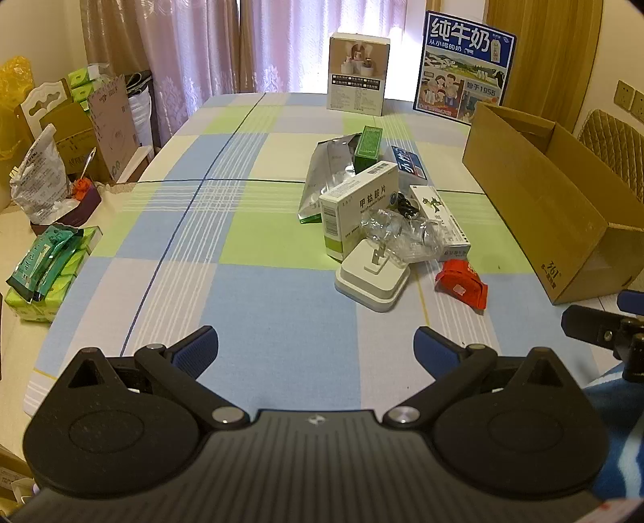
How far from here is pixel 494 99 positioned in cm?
57.9

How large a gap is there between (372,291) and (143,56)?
179.8cm

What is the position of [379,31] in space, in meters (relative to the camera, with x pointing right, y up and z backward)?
(0.321, 1.148, -1.192)

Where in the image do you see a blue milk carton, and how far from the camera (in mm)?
(463,66), 559 mm

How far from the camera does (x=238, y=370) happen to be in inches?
9.40

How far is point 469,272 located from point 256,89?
4.927ft

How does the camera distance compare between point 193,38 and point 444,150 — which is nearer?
point 444,150

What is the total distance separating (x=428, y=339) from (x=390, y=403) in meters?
0.133

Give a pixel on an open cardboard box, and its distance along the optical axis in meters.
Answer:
(535,201), 0.310 meters

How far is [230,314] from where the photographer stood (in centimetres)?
27.8

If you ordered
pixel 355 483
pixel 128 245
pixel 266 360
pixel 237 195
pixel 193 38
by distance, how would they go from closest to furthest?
pixel 355 483 → pixel 266 360 → pixel 128 245 → pixel 237 195 → pixel 193 38

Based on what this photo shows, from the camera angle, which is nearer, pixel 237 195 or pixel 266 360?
pixel 266 360

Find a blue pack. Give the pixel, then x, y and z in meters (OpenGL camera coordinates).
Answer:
[409, 161], at (0.139, 0.143, -0.422)

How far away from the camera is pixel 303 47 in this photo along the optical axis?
128.9 cm

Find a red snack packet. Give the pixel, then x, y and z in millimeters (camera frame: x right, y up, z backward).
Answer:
(461, 284), at (149, -28, -284)

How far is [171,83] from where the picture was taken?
1.329 metres

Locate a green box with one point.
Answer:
(368, 147)

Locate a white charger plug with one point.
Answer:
(372,278)

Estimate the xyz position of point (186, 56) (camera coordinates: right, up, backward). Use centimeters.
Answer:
(-69.2, 106.4, -122.9)

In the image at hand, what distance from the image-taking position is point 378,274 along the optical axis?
0.280 m

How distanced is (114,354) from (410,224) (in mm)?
338

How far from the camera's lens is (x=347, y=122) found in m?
0.602

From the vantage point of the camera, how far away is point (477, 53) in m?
0.517
